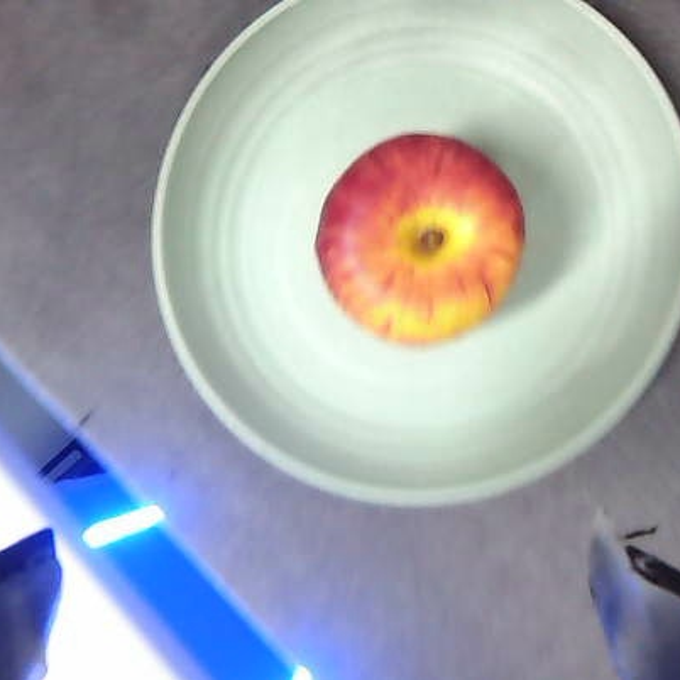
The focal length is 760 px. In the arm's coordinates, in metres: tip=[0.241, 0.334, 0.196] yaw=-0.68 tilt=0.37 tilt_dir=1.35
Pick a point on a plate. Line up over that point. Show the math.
Plate: pixel (286, 388)
Going straight down, the gripper lands at: (403, 453)
Error right in the picture ≈ -0.049 m
Error up in the picture ≈ 0.025 m
Picture right, in the arm's axes = (cos(yaw), sin(yaw)) = (cos(-0.68), sin(-0.68)) = (0.778, -0.629)
Picture up, in the arm's axes = (-sin(yaw), cos(yaw)) = (0.629, 0.778)
Move = error right * picture right + error up * picture up = -0.049 * (0.778, -0.629) + 0.025 * (0.629, 0.778) = (-0.022, 0.050) m
New position = tip + move = (0.241, 0.334) + (-0.022, 0.050) = (0.219, 0.384) m
Distance to move = sqrt((-0.022)^2 + 0.050^2) = 0.055 m
Already lined up (within 0.02 m)? 0.055 >= 0.02, so no
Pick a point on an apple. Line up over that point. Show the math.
Apple: pixel (420, 237)
Going straight down, the gripper lands at: (403, 453)
Error right in the picture ≈ 0.009 m
Error up in the picture ≈ 0.074 m
Picture right, in the arm's axes = (cos(yaw), sin(yaw)) = (cos(-0.68), sin(-0.68)) = (0.778, -0.629)
Picture up, in the arm's axes = (-sin(yaw), cos(yaw)) = (0.629, 0.778)
Move = error right * picture right + error up * picture up = 0.009 * (0.778, -0.629) + 0.074 * (0.629, 0.778) = (0.054, 0.052) m
New position = tip + move = (0.241, 0.334) + (0.054, 0.052) = (0.295, 0.386) m
Distance to move = sqrt(0.054^2 + 0.052^2) = 0.075 m
Already lined up (within 0.02 m)? 0.075 >= 0.02, so no
